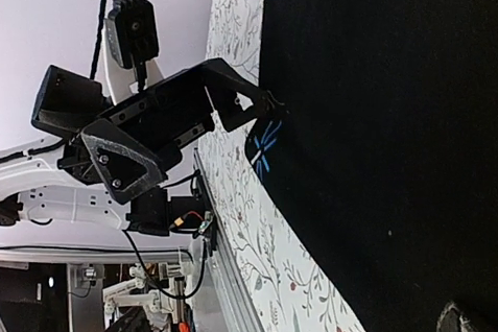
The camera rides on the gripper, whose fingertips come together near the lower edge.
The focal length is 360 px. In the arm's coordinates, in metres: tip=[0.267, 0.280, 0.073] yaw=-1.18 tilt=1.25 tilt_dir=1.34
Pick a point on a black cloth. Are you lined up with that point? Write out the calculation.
Black cloth: at (440, 162)
Going straight down, the gripper lands at: (433, 296)
Offset right in the image ~ 0.006 m
Offset up in the image ~ 0.048 m
Image right, in the arm's axes = (cos(yaw), sin(yaw)) = (cos(-1.18), sin(-1.18)) = (0.381, -0.925)
Image up, in the arm's axes = (-sin(yaw), cos(yaw)) = (0.925, 0.381)
Move = offset right * image right + offset up * image up = 0.006 * (0.381, -0.925) + 0.048 * (0.925, 0.381) = (0.047, 0.013) m
New position = tip + move = (0.267, 0.280) + (0.047, 0.013) = (0.314, 0.293) m
Length of the move = sqrt(0.047**2 + 0.013**2) = 0.049 m
Lined up (within 0.02 m)? 0.049 >= 0.02, so no
